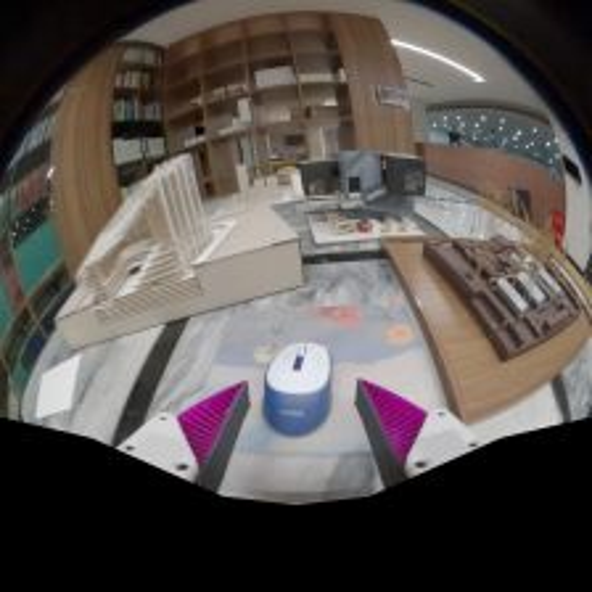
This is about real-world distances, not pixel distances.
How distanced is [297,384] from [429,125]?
27.306 ft

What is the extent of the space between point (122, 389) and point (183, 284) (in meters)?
0.19

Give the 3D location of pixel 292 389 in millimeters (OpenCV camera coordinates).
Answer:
(-4, 81, 187)

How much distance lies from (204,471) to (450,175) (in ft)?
24.22

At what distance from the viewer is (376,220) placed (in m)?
0.55

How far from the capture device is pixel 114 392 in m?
0.23

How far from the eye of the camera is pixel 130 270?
372mm

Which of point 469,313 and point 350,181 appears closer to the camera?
point 469,313

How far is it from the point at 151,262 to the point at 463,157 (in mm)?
7049

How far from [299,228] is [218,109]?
2.75m

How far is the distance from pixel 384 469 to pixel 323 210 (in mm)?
806

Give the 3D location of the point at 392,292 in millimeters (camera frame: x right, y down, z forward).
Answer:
(155, -6, 351)

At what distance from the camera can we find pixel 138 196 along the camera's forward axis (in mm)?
261

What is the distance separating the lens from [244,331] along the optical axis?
0.32 metres

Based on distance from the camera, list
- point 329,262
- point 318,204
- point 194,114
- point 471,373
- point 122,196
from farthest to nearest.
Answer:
point 194,114 > point 122,196 > point 318,204 > point 329,262 > point 471,373

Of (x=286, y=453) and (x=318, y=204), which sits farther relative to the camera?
(x=318, y=204)

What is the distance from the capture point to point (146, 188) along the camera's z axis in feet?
0.80

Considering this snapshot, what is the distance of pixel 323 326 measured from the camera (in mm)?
308

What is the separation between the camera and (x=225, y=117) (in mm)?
2456

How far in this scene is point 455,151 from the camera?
422.3 cm

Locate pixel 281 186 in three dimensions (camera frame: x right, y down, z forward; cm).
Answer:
(-9.9, -72.5, 141.7)

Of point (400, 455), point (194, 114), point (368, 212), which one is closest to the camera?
point (400, 455)

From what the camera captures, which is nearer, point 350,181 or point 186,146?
point 350,181
